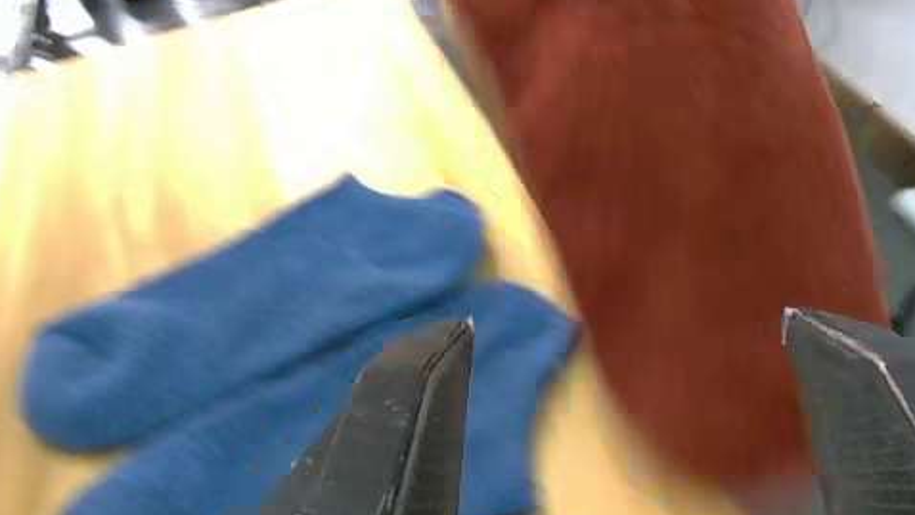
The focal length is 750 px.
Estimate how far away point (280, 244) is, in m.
0.33
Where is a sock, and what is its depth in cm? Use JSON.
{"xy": [351, 259], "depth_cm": 32.3}
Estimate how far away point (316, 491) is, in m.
0.07
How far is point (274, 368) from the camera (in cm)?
28.4
